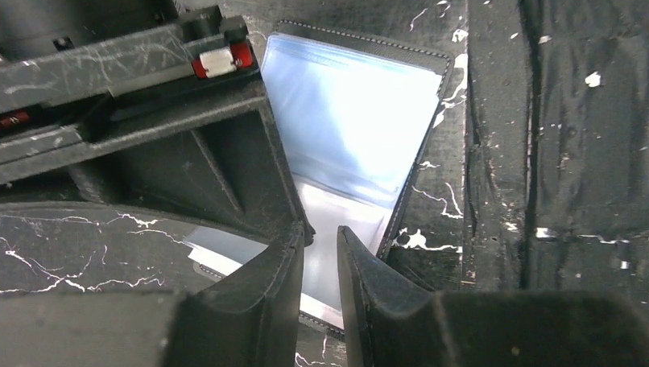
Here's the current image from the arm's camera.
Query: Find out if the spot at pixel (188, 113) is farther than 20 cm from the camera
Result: nope
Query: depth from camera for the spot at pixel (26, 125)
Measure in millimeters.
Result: The depth is 102 mm.
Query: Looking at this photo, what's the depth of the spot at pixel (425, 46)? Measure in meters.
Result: 0.185 m from the camera.
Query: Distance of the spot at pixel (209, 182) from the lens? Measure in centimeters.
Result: It's roughly 12.5 cm from the lens.
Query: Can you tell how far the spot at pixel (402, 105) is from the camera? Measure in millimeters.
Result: Estimated at 183 mm.
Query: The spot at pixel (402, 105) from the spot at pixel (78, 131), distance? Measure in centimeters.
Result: 14.2 cm or so.
